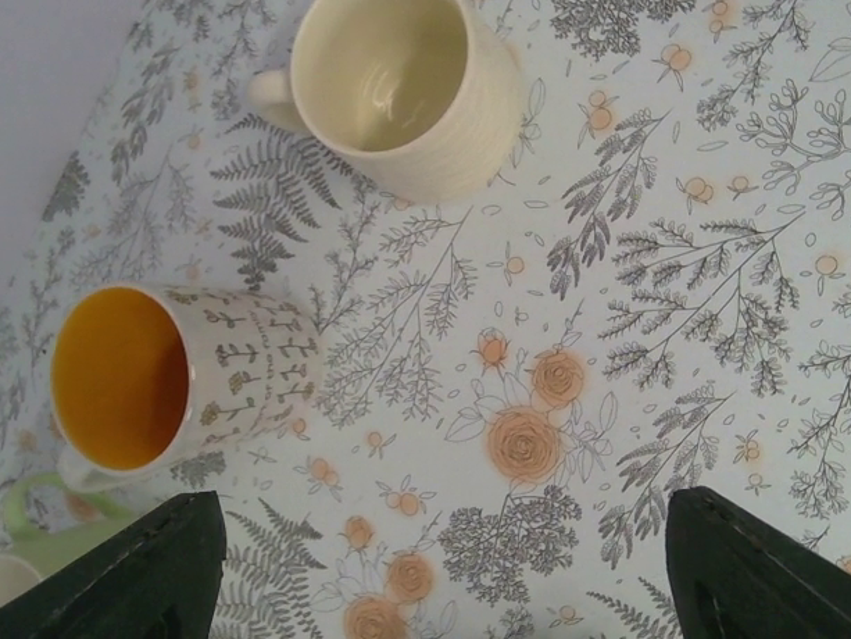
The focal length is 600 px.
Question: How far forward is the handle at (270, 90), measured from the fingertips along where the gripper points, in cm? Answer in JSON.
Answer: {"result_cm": 24.3}

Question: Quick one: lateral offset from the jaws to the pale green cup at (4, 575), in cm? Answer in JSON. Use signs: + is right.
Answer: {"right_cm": -23.7}

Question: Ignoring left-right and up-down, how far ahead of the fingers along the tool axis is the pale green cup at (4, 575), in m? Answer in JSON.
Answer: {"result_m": 0.157}

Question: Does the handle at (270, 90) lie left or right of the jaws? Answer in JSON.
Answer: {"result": "left"}

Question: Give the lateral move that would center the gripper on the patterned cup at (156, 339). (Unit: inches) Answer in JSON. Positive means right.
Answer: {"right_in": -5.9}

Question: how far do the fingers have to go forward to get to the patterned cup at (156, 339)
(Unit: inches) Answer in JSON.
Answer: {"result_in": 8.2}

